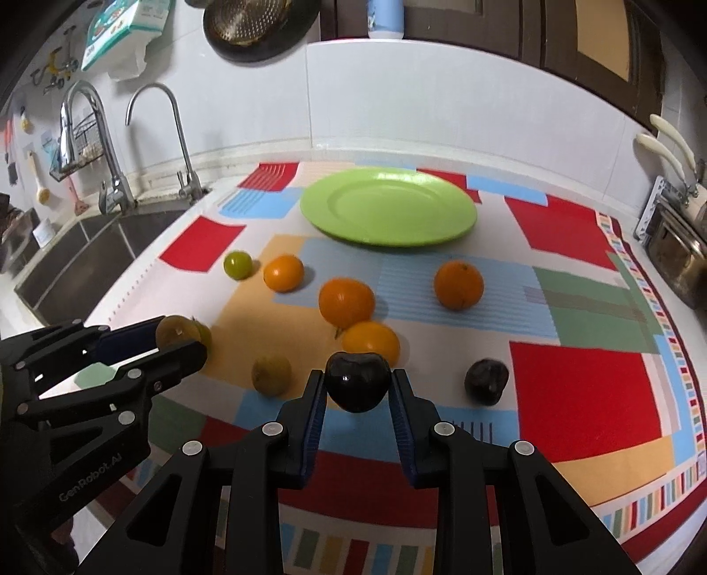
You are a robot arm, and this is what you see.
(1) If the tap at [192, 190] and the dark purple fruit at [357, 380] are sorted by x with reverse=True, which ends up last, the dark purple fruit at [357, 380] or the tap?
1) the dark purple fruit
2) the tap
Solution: 2
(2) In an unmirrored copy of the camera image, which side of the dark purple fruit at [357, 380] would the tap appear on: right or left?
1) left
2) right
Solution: 1
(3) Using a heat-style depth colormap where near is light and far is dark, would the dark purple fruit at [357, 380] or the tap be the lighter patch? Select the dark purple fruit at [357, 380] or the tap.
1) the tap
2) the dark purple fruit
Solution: 2
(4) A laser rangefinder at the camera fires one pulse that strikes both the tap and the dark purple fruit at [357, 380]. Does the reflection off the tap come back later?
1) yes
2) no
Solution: 1
